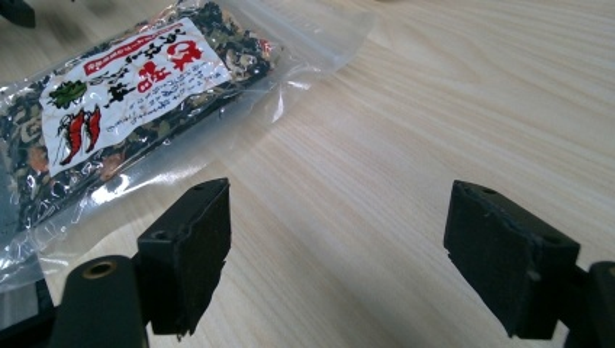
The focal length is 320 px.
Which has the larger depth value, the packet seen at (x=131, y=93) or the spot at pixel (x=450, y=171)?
packet seen at (x=131, y=93)
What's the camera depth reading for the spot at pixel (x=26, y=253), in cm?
16.2
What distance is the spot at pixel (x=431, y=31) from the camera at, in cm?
20.3
